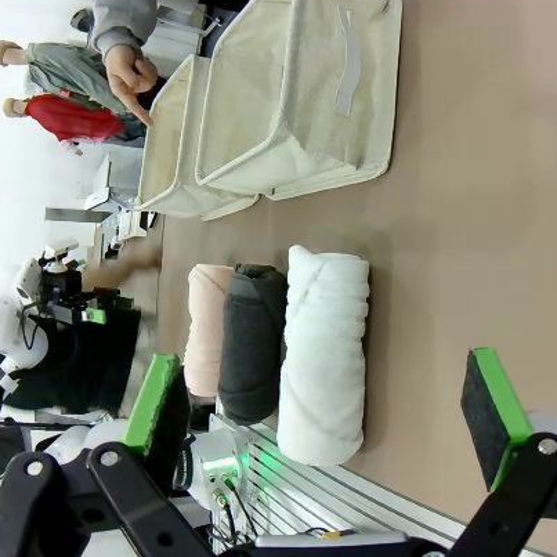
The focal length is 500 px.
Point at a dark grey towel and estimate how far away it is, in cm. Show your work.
Location: (255, 308)
Endpoints: (246, 424), (258, 265)
Span in pixels = √((258 − 246)² + (424 − 265)²) = 159 px
Actual span ≈ 21.0 cm
Depth = focal length × actual span / span in pixels = 500 × 21.0 / 159 = 66.0 cm
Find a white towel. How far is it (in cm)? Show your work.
Location: (322, 373)
Endpoints: (319, 465), (327, 255)
Span in pixels = √((327 − 319)² + (465 − 255)²) = 210 px
Actual span ≈ 20.6 cm
Depth = focal length × actual span / span in pixels = 500 × 20.6 / 210 = 49.0 cm
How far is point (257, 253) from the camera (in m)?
0.758
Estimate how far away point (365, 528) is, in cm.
67.5
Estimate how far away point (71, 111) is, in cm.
334.7
